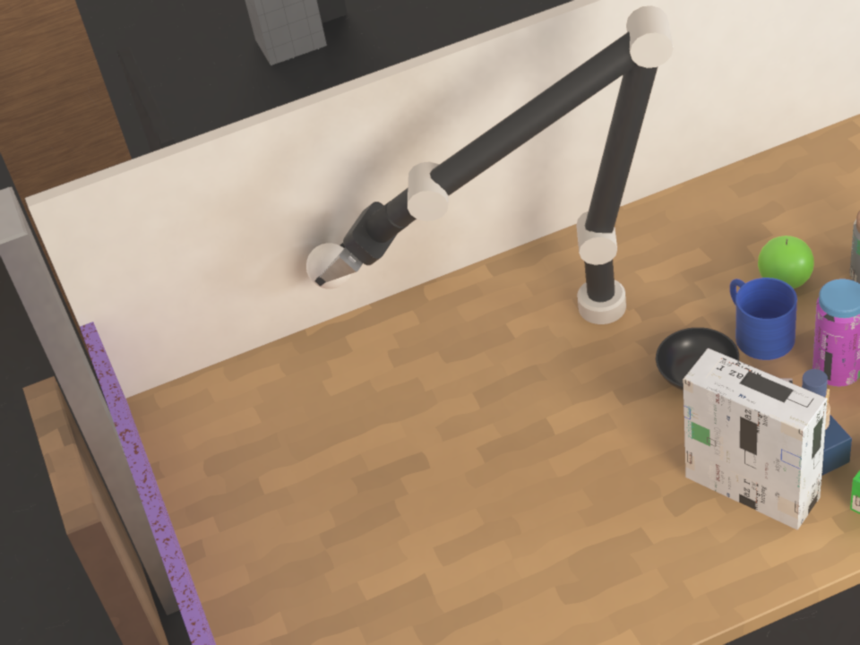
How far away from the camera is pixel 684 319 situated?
228.4cm

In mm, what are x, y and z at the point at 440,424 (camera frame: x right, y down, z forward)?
(15, 145, 2208)

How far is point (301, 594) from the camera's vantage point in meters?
2.039

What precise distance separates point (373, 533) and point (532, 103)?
0.610 m

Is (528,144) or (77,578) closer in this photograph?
(528,144)

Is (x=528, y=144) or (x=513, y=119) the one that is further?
(x=528, y=144)

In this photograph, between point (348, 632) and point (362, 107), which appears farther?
point (362, 107)

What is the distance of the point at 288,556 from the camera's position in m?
2.084

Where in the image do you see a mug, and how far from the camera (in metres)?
(764, 317), 2.260 metres

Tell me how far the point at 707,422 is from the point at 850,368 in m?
0.279

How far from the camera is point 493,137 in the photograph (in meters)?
2.014

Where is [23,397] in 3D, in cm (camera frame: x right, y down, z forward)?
(-93.6, 17.2, 358.2)

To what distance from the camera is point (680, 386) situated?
7.064ft

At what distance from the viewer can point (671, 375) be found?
7.223 ft

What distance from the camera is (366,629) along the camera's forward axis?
1988mm

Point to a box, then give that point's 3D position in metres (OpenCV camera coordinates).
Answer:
[753, 437], at (0.402, 0.143, 1.930)

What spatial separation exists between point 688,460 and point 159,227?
0.785 meters

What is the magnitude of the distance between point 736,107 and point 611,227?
390 mm

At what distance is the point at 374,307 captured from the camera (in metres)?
2.388
